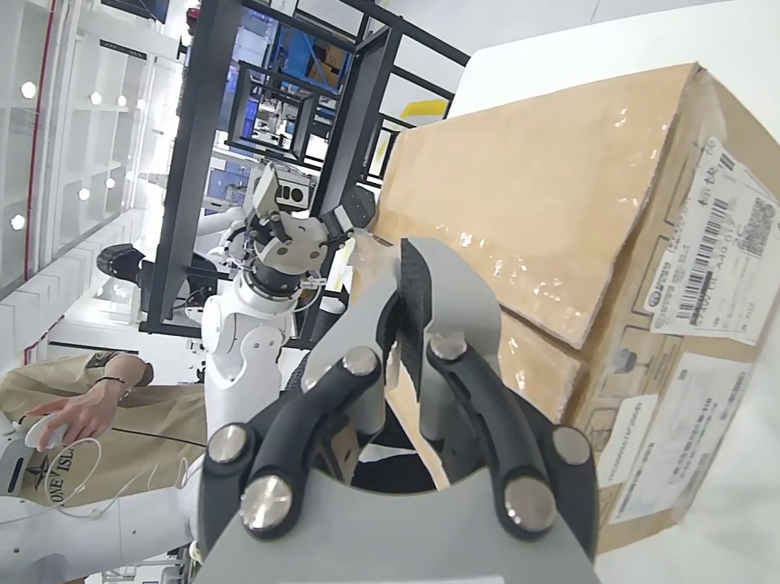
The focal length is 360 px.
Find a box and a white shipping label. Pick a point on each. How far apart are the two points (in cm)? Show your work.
Box: at (543, 190), depth ≈ 18.4 cm
White shipping label: at (718, 214), depth ≈ 15.3 cm
Offset across the image ≈ 7.1 cm
Depth offset = 18.4 - 15.3 = 3.1 cm
Straight-line distance = √(offset across the image² + depth offset²) = √(7.1² + 3.1²) = 7.7 cm
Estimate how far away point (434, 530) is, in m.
0.057
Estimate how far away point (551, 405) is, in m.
0.150
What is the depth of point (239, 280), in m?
0.417
